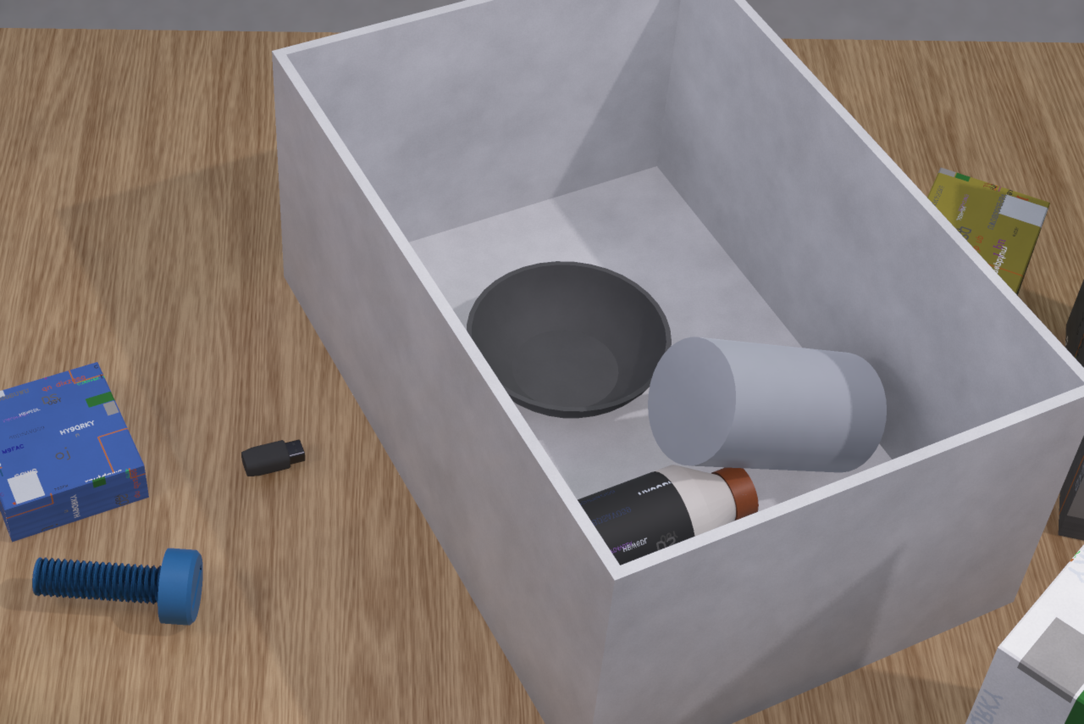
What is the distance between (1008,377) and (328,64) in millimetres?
396

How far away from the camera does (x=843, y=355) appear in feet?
3.35

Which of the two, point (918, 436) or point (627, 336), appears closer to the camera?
point (918, 436)

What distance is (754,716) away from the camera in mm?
949

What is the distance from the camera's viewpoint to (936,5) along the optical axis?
2.71 m

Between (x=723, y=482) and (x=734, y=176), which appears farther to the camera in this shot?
(x=734, y=176)

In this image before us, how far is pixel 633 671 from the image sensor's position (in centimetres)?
85.6

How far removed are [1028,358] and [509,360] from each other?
30.7 cm

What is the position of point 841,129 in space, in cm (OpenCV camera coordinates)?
(15.9, -12.3, 100.7)

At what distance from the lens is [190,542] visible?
1.00 metres

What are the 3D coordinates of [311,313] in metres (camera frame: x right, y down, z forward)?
(-0.134, -0.028, 1.104)

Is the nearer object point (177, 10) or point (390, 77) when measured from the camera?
point (390, 77)

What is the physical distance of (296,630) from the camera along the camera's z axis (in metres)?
0.97

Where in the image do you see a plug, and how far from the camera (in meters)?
[272,457], 1.027 meters

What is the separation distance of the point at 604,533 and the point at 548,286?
205 millimetres

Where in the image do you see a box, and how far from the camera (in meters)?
(64,453), 0.999 meters

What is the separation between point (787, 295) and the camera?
1.12 m

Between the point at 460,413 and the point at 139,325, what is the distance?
27.7cm

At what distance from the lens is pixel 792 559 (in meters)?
0.85
